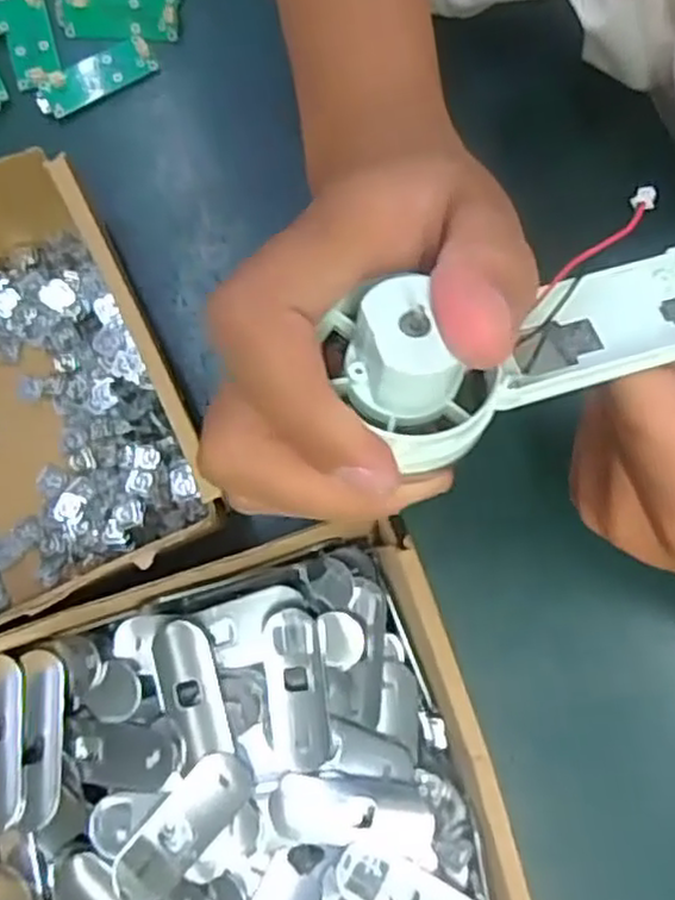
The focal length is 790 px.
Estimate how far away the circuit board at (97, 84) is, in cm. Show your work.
Edges: (38, 106), (150, 50)
True span ~ 5.2 cm
Span in pixels = sqrt((150 - 38)**2 + (106 - 50)**2) = 125 px
Distance = focal length * true span / span in pixels = 790 * 5.2 / 125 = 32.9 cm
